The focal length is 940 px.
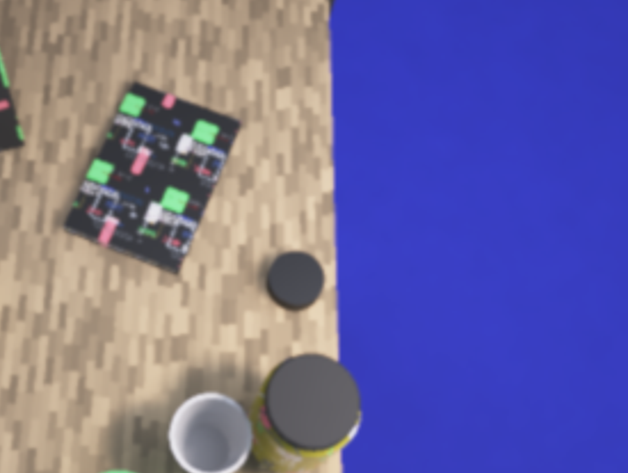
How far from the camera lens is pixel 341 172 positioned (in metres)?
2.03

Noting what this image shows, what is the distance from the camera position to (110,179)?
0.99 m

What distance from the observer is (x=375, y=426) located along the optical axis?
6.073 feet

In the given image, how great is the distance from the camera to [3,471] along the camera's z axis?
34.83 inches

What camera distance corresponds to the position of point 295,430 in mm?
793

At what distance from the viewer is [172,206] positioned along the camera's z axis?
0.99m

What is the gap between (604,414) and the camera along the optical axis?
6.343ft
